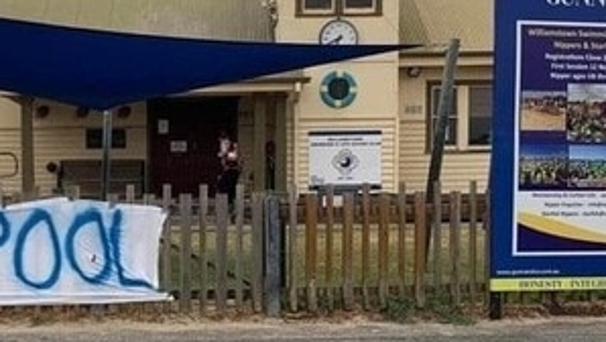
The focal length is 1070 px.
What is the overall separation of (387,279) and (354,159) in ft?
35.3

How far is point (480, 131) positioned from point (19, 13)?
9999 mm

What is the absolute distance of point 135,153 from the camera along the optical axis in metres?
22.7

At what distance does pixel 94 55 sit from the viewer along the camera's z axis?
35.9 ft

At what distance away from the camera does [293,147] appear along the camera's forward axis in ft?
68.9

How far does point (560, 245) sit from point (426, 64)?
12.0 m

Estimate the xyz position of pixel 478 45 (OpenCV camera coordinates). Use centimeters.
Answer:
(356, -255, 2230)

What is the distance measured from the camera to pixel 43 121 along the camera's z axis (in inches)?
880

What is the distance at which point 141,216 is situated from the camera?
10.0m

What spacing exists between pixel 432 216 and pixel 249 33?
12.1 metres

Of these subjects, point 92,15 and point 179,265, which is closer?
point 179,265

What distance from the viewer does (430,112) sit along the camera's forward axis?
22.4 m

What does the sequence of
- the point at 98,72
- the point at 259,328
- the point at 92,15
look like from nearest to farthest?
the point at 259,328, the point at 98,72, the point at 92,15

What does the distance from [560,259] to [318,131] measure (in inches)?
440

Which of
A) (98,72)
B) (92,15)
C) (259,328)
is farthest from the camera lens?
(92,15)

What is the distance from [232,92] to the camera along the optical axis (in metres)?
20.6

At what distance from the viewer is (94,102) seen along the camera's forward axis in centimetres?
1355

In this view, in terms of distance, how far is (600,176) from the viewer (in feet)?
33.6

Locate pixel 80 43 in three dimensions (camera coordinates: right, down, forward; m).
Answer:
(-2.22, -1.27, 10.56)

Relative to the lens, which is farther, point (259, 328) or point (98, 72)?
point (98, 72)

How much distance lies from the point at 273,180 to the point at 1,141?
19.1ft

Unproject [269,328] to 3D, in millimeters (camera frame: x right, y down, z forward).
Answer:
(-301, 1404, 9527)
